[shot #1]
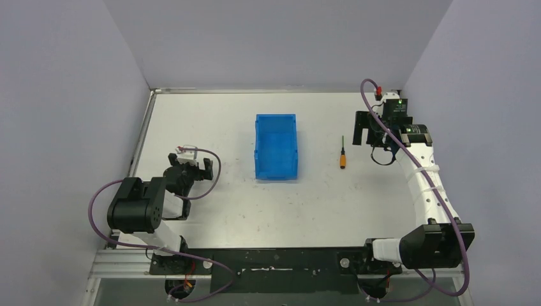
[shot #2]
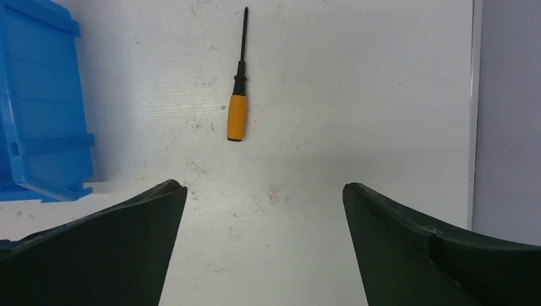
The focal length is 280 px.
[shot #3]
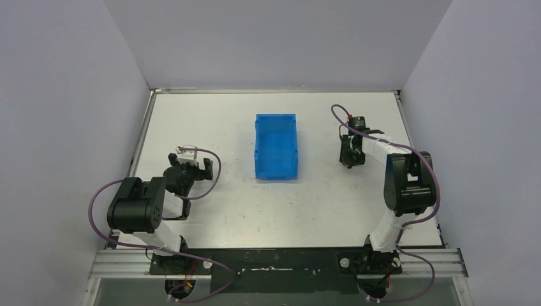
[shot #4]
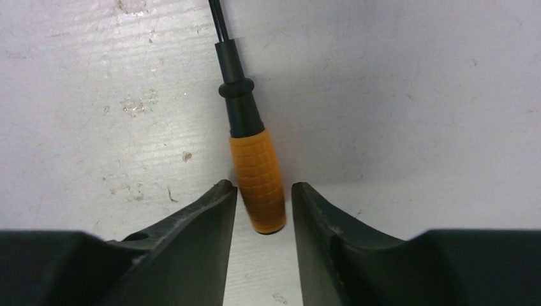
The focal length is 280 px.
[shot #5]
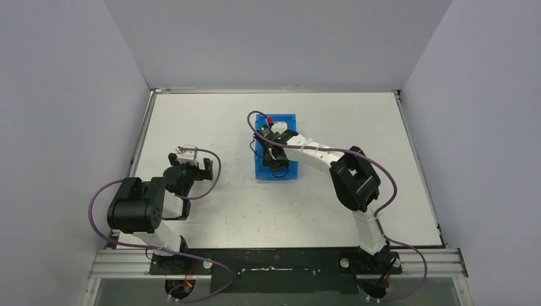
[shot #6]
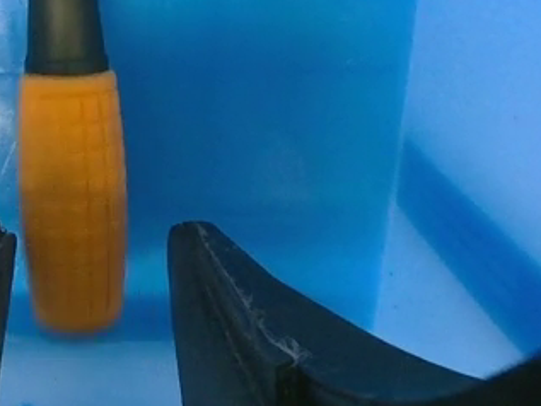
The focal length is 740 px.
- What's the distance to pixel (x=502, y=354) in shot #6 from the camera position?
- 14.3 centimeters
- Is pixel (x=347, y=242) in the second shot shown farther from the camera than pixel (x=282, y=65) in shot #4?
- yes
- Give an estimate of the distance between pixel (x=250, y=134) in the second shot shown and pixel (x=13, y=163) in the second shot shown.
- 23.6 centimeters
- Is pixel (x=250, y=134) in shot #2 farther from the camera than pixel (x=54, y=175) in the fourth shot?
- yes
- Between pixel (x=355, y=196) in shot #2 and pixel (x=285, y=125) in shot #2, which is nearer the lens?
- pixel (x=355, y=196) in shot #2
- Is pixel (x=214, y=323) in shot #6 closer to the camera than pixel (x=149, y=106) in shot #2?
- yes
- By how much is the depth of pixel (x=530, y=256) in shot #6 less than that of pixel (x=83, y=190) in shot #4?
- 2.2 centimeters
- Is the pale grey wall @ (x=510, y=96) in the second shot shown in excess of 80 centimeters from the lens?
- no
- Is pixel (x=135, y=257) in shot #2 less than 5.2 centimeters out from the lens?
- no
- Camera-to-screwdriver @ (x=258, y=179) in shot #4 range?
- 13.7 centimeters
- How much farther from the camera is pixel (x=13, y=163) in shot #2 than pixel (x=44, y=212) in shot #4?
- 8.7 centimeters
